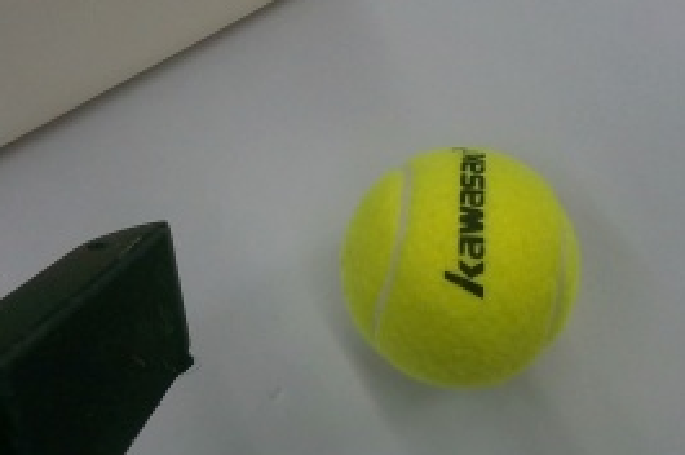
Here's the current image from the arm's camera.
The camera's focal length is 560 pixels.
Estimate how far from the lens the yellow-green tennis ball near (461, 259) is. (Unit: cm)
Around 13.2 cm.
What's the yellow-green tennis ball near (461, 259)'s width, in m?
Around 0.062 m.
